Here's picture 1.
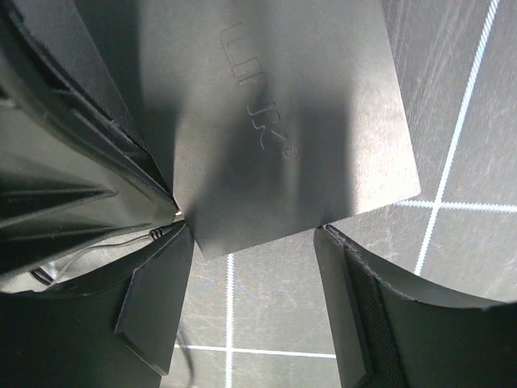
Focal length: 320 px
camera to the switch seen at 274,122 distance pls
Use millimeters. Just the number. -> 122
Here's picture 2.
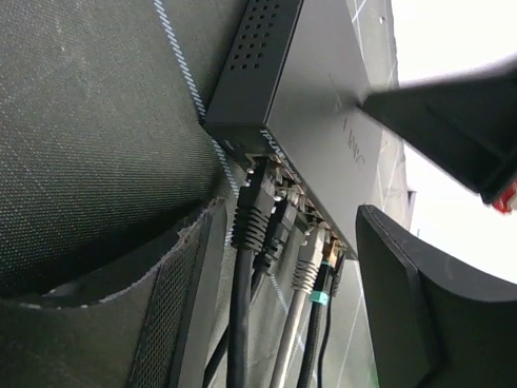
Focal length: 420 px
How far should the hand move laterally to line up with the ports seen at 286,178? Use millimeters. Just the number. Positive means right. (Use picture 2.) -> -1
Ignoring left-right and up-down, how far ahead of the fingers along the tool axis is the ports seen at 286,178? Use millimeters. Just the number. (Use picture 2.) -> 17
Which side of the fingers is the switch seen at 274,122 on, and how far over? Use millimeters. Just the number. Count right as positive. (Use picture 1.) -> 9
